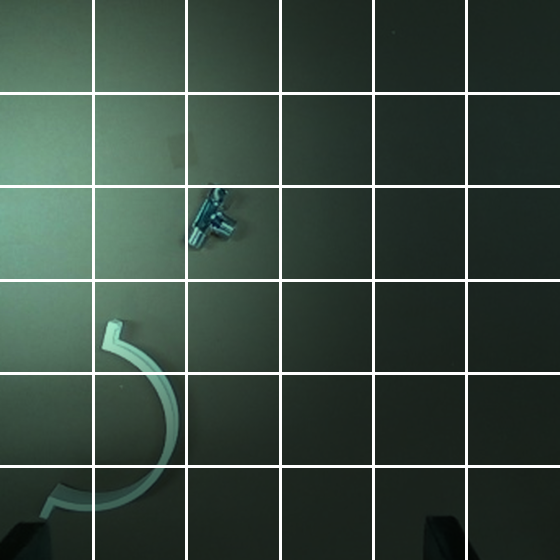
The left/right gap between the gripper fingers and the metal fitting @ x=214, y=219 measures 4.9 centimetres to the left.
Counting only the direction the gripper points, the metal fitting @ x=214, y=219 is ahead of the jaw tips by 40.9 centimetres.
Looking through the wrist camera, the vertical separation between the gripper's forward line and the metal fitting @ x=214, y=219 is 9.3 centimetres up.
